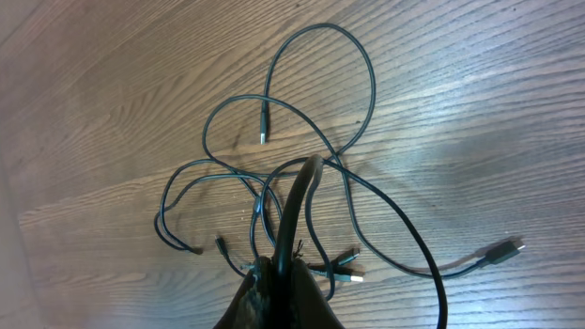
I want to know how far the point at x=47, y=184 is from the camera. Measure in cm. Its depth is about 64.8 centimetres.
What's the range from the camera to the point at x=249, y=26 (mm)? Its depth is about 363 millimetres.
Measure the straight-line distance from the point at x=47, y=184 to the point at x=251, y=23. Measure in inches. 23.7 inches or so.
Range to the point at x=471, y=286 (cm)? About 28.9 centimetres from the camera.
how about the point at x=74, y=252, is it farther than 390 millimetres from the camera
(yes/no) yes
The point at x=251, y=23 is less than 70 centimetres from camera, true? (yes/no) yes
